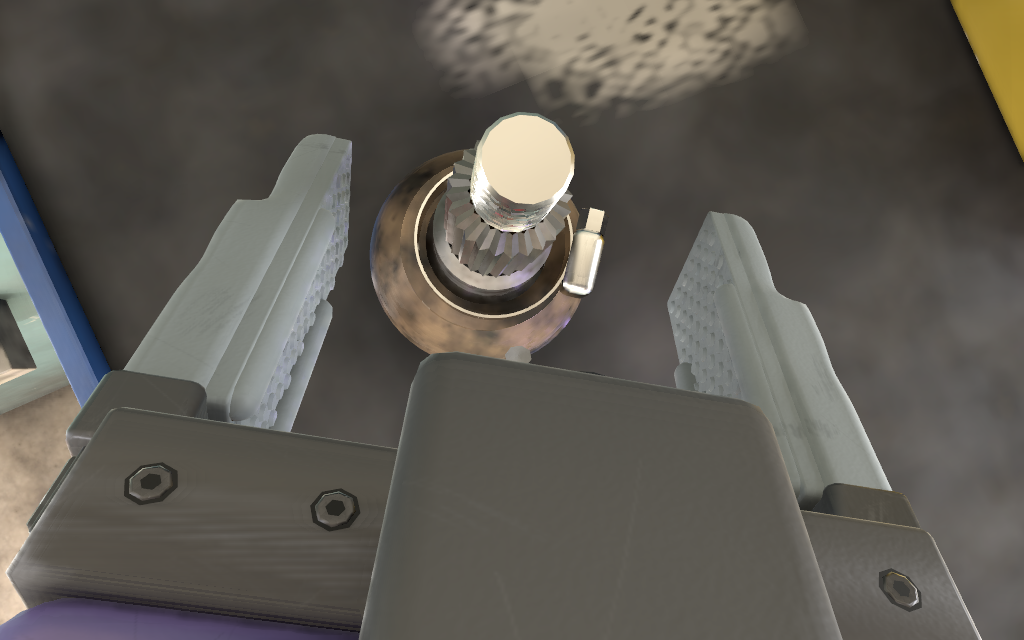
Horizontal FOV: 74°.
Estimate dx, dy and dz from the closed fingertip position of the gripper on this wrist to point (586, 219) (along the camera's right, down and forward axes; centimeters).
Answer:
(1.8, -0.6, 2.6)

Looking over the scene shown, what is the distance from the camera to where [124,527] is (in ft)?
0.204

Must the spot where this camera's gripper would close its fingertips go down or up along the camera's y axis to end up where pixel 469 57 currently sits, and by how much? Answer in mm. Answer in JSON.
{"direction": "up", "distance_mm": 76}

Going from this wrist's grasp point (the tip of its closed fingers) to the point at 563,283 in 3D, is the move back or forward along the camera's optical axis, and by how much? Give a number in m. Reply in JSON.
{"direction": "forward", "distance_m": 0.023}

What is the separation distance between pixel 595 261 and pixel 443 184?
0.046m

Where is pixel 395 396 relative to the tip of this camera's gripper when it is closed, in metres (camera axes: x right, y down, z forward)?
(-0.044, 0.049, 0.084)

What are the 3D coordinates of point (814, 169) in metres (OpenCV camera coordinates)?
(0.118, -0.059, 0.264)

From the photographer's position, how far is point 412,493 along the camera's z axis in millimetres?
46

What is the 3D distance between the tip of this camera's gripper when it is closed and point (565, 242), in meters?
0.034

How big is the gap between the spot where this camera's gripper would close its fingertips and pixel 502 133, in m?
0.050

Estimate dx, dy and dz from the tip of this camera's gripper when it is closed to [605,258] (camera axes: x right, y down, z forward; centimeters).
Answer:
(3.2, -0.2, 9.6)

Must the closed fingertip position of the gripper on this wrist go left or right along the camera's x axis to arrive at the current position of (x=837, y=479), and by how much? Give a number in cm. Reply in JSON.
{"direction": "right", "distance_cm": 4.4}

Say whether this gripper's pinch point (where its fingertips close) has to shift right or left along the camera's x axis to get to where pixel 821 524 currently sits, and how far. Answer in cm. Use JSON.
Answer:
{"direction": "right", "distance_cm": 3.3}

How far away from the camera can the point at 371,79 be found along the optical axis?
24.6 cm

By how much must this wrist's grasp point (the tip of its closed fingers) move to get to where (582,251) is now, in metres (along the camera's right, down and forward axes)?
(0.016, 0.003, 0.022)

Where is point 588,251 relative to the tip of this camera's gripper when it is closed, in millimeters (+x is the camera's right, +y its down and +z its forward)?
(18, 3, 22)

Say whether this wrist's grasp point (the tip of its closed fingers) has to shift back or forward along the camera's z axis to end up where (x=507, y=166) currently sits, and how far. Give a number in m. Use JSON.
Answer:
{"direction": "back", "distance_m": 0.049}

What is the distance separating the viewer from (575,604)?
0.137 feet

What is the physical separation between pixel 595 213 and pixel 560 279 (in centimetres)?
2.1

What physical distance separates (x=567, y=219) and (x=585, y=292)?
2.1 cm
